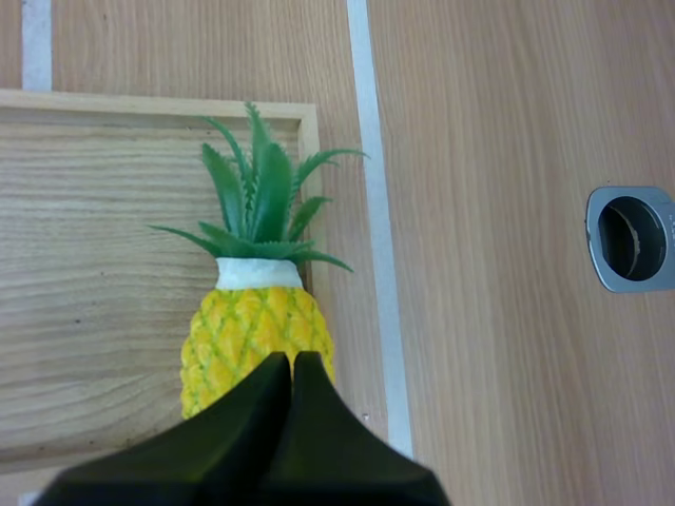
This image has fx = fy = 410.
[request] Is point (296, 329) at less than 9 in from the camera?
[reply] Yes.
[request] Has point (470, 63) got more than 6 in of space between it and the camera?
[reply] Yes.
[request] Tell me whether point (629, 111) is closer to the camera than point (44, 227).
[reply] No.
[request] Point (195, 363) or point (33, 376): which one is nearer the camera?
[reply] Point (195, 363).
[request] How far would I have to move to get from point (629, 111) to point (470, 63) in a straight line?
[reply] ~4.7 in.
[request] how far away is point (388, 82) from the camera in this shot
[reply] ~9.3 in.
